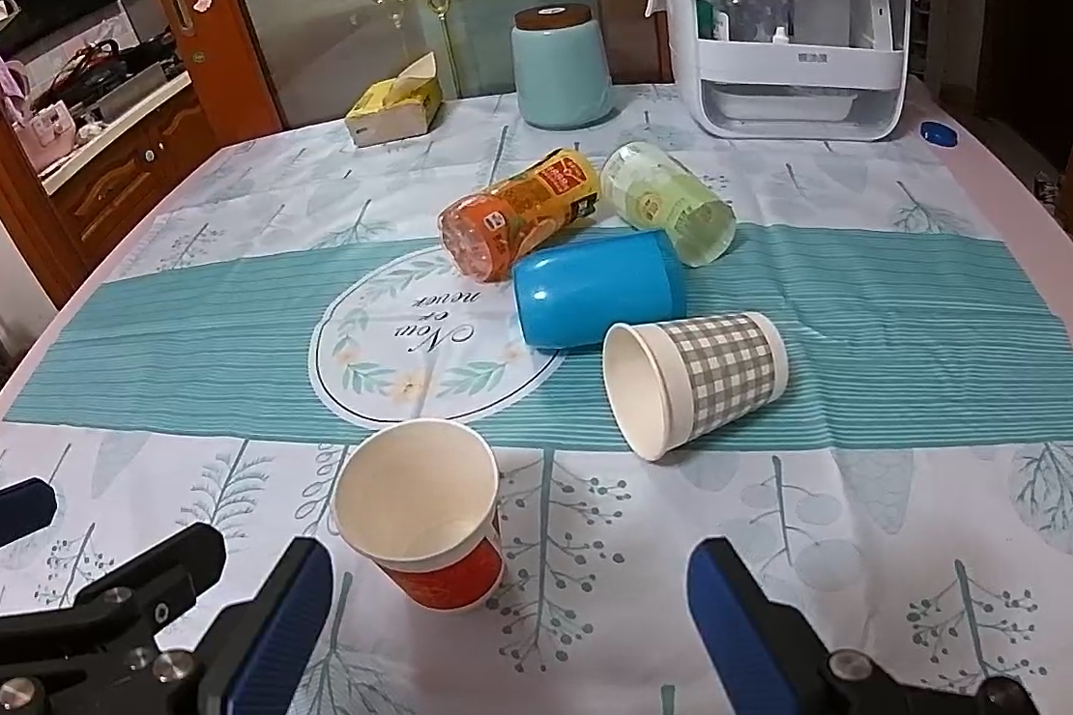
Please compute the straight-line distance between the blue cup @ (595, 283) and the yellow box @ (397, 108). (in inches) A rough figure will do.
18 in

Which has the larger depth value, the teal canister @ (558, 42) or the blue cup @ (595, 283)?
the teal canister

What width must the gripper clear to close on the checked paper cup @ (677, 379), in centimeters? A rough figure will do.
6 cm

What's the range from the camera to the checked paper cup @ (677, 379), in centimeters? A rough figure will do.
27 cm

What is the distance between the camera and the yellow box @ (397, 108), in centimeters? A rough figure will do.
66 cm

